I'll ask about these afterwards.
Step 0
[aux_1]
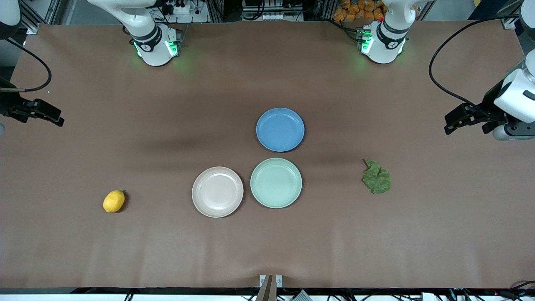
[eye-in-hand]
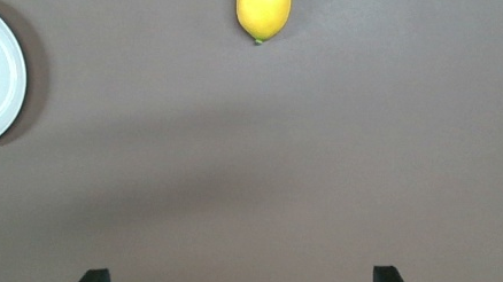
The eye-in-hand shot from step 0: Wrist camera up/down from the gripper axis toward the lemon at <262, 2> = up
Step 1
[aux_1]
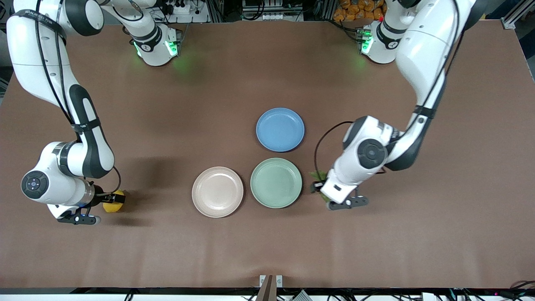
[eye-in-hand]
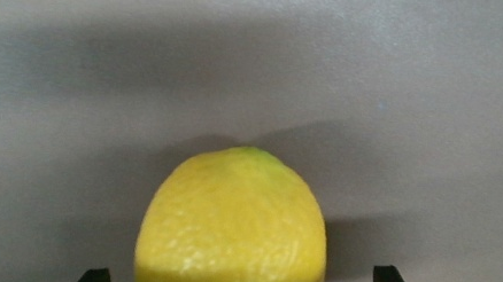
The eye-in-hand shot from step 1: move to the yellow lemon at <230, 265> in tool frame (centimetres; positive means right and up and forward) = -0.2, 2.0, -3.6
